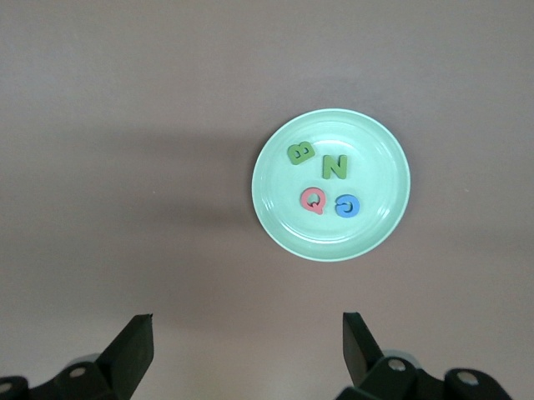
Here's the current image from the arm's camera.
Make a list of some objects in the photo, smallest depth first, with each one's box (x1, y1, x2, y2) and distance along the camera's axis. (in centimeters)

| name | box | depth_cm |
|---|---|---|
| green letter N | [323, 155, 347, 179] | 41.1 |
| mint green plate | [252, 109, 411, 262] | 42.2 |
| blue letter G | [335, 194, 360, 218] | 42.4 |

